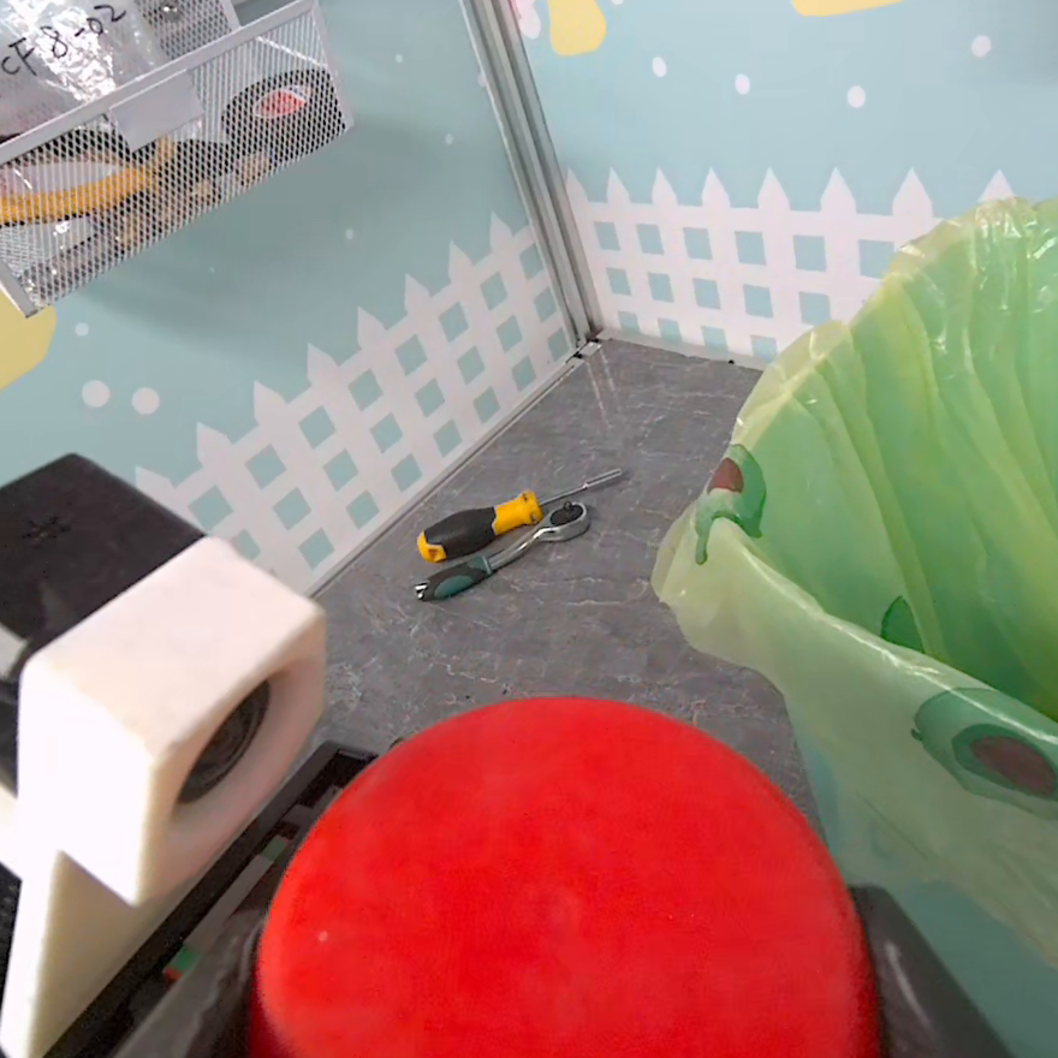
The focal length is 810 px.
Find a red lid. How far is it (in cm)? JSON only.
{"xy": [570, 1009], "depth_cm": 7.9}
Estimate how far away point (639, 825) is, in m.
0.093
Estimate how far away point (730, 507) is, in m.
0.238
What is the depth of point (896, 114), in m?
0.577
